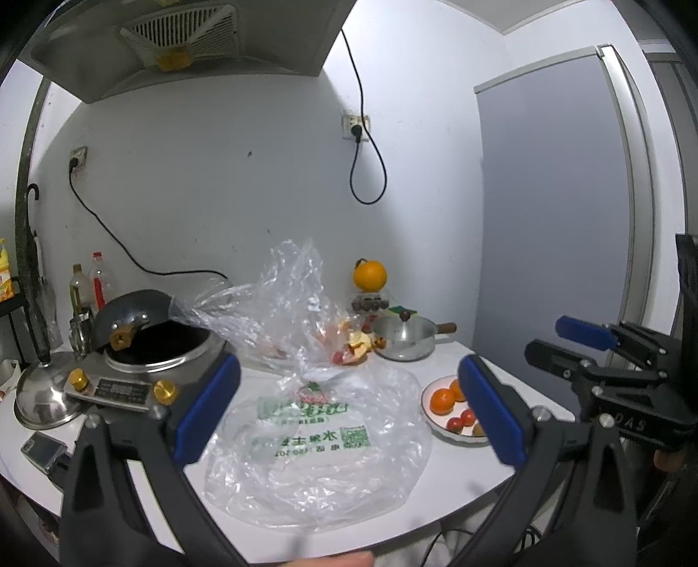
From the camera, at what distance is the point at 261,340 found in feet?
1.760

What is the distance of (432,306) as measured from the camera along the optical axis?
983mm

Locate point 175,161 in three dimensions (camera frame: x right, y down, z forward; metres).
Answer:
(-0.514, -0.363, 0.621)

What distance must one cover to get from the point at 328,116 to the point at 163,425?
881 mm

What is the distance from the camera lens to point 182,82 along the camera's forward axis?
0.556 metres

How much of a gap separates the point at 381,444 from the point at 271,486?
17.2 centimetres

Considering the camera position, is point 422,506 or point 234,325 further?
point 234,325

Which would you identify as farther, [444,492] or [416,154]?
[416,154]

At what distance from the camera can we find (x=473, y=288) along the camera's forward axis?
103.2 centimetres

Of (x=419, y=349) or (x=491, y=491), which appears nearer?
(x=491, y=491)

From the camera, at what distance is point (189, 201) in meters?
0.664

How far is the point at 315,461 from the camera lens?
1.024 ft

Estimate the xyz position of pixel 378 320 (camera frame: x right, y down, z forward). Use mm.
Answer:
(78, 97, 668)

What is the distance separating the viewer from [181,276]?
69.5 centimetres

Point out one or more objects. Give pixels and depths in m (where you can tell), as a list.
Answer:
- phone (41,449)
- small lidded pot (404,342): 0.580 m
- steel lid (41,392)
- crumpled clear bag (297,314)
- tilted wok (138,307): 0.455 m
- mandarin (441,400): 0.388 m

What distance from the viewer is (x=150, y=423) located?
58 millimetres

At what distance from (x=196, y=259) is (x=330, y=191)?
45.6 cm

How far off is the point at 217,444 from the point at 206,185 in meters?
0.676
